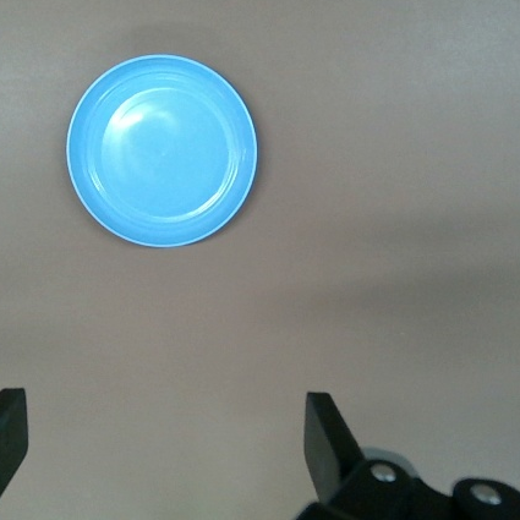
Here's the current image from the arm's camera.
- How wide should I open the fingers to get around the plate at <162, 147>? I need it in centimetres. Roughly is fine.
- 20 centimetres.
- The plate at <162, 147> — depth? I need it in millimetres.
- 510 millimetres.
